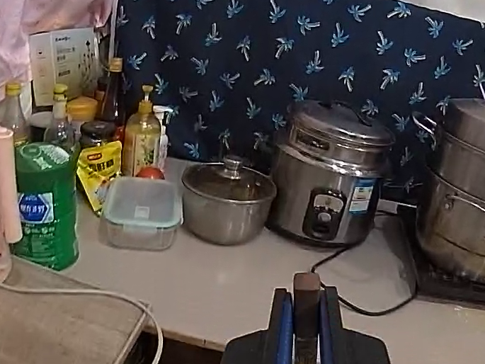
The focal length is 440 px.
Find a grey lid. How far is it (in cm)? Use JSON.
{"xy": [226, 179], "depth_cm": 84.0}
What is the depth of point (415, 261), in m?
0.858
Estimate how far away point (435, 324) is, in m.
0.741
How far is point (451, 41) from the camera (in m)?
0.989
